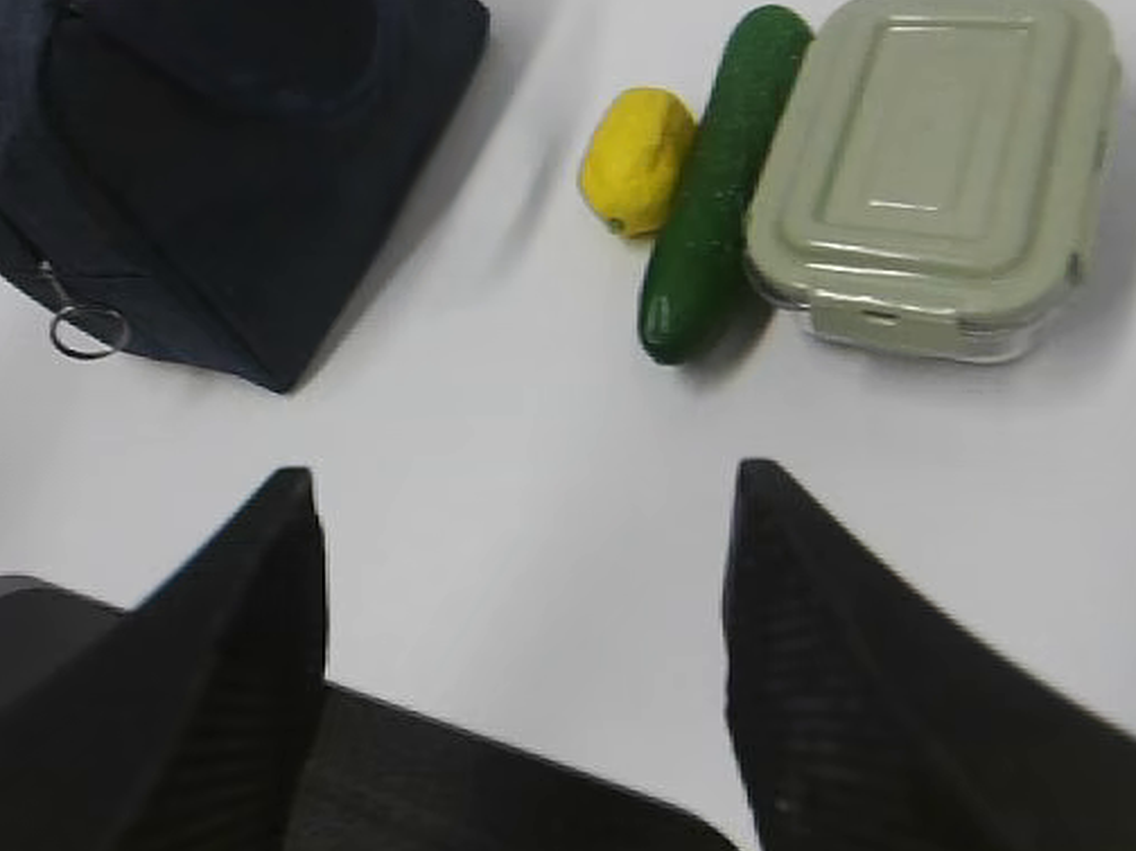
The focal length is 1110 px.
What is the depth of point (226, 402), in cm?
49.4
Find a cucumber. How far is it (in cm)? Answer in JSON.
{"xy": [694, 285], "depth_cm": 39.5}
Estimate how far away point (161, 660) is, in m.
0.080
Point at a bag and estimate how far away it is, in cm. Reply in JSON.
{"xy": [163, 48], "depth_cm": 39.0}
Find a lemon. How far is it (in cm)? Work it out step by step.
Position in the image: (644, 132)
Edge pixels: (612, 231), (658, 89)
Span in pixels = √((658 − 612)² + (231 − 89)²) = 149 px
Actual span ≈ 6.0 cm
Distance = focal length × actual span ÷ span in pixels = 1110 × 6.0 ÷ 149 = 44.7 cm
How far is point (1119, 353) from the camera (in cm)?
36.1
